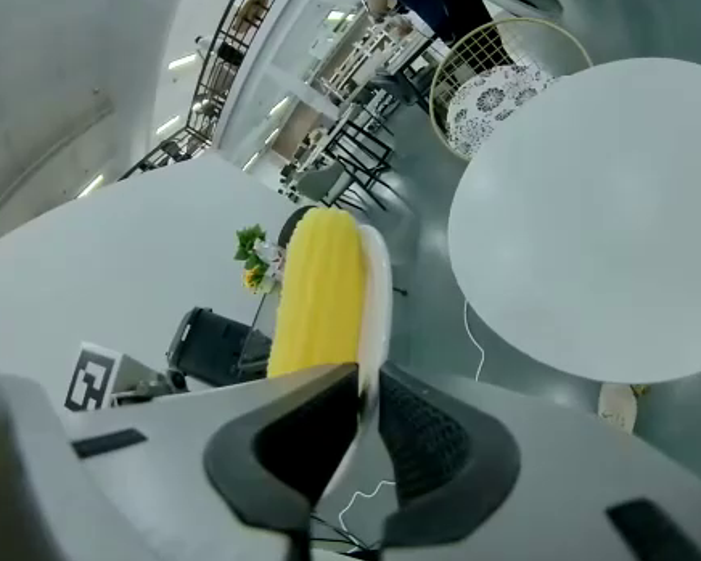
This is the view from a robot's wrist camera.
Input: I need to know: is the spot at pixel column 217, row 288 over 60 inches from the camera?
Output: Yes.
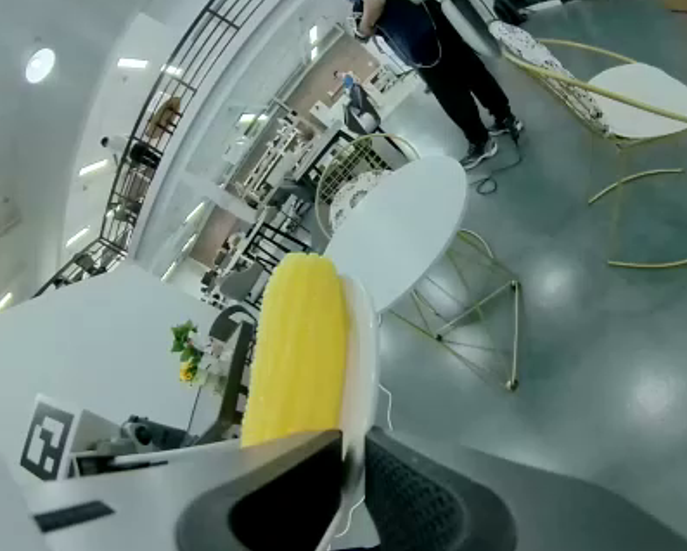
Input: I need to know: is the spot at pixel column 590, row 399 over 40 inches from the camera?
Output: No.
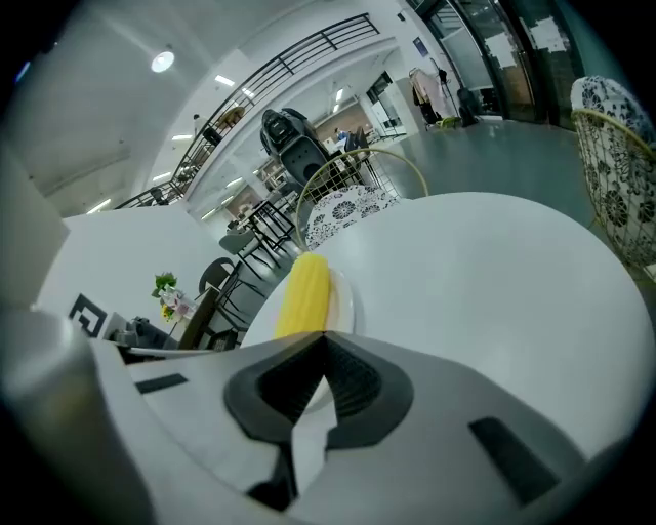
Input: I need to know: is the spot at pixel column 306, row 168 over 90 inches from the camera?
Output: No.
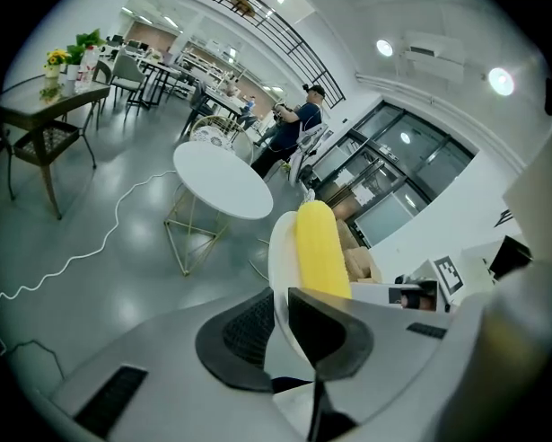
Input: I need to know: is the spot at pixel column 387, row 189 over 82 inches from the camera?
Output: Yes.
